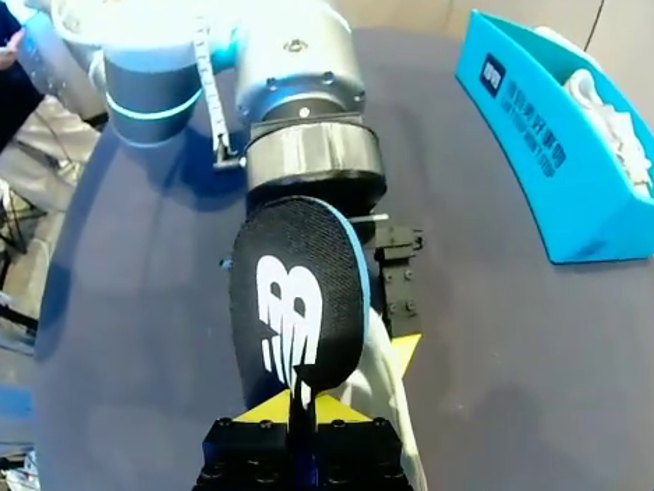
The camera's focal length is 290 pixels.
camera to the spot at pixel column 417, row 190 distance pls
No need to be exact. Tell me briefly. Somewhere near 30 centimetres.
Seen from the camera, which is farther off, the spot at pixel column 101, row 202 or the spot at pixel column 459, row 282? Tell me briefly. The spot at pixel column 101, row 202 sits farther back.
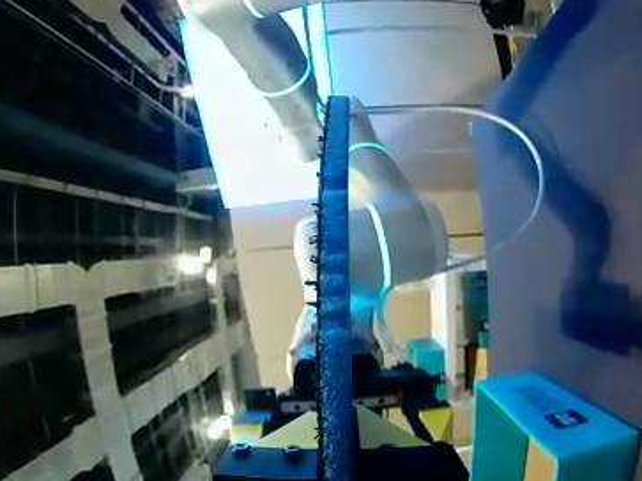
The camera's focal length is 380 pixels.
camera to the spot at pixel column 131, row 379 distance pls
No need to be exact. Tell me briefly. Somewhere near 424 centimetres.
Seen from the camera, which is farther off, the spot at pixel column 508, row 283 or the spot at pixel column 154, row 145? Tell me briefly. The spot at pixel column 154, row 145 sits farther back.
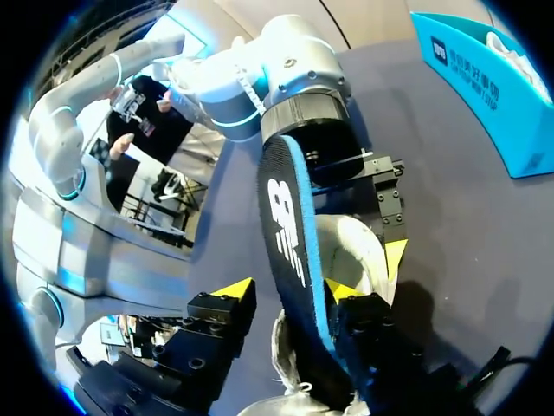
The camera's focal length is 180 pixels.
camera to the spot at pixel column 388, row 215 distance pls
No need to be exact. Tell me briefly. Somewhere near 14 centimetres.
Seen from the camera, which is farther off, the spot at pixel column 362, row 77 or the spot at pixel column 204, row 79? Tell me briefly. The spot at pixel column 362, row 77 sits farther back.
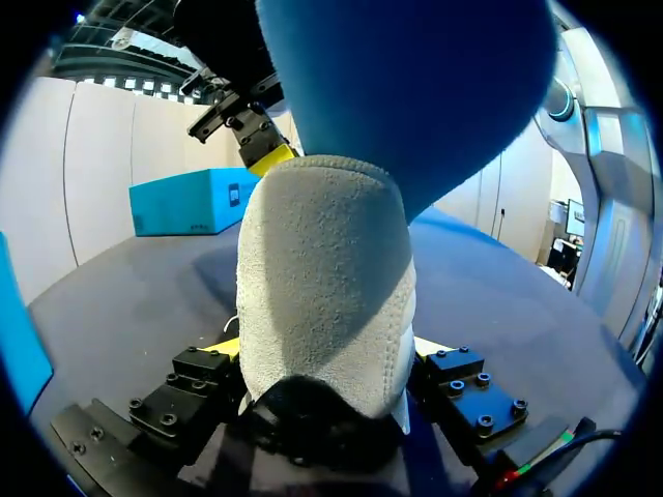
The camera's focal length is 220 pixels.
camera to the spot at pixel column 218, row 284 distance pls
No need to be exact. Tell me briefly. Somewhere near 24 centimetres.
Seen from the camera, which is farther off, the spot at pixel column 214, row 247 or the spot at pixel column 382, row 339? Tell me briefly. The spot at pixel column 214, row 247 sits farther back.
